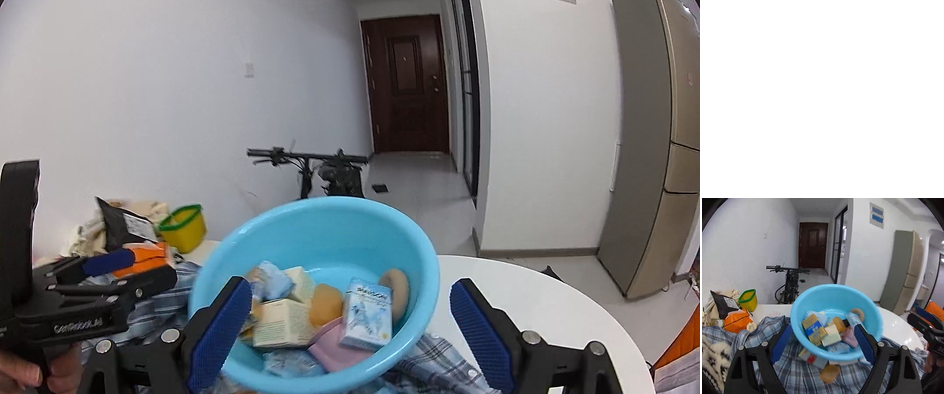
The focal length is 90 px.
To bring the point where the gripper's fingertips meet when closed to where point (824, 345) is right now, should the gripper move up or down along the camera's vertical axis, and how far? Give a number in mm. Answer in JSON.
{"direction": "down", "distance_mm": 109}

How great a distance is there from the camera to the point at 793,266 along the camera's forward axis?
2.936 meters

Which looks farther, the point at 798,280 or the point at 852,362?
the point at 798,280

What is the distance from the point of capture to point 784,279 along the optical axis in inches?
80.51

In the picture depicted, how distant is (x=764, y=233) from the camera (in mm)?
820

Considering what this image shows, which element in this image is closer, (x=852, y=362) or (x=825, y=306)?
(x=852, y=362)

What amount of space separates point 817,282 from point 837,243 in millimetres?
1348

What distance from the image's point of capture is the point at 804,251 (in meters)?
3.644

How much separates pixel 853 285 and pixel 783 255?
1.649 meters

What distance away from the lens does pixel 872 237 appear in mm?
1169

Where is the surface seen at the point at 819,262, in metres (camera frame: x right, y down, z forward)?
(-0.149, -1.730, 3.988)

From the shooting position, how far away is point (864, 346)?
0.081 m

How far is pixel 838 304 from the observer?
42.6 centimetres

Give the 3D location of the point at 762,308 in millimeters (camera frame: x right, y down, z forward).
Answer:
(-359, 53, 467)

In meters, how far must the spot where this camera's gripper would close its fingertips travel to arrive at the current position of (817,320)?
0.155

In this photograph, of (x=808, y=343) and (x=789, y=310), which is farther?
(x=789, y=310)

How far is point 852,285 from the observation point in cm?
168.3

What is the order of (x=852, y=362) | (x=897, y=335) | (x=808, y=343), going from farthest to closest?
(x=897, y=335) > (x=852, y=362) > (x=808, y=343)

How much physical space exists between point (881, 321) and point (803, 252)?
4.168 meters

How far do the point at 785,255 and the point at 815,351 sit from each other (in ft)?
7.642

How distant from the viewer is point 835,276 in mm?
2692

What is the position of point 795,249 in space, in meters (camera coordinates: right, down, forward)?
(-1.024, -1.917, 3.022)

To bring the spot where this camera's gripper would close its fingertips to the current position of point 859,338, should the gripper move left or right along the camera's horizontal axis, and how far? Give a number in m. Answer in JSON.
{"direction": "right", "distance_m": 0.043}

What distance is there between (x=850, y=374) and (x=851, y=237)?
1.630 m

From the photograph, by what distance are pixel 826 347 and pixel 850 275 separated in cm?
150.2

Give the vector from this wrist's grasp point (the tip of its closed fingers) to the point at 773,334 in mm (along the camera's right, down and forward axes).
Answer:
(-148, 68, 105)

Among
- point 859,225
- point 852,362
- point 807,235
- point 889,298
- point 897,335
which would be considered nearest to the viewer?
point 852,362
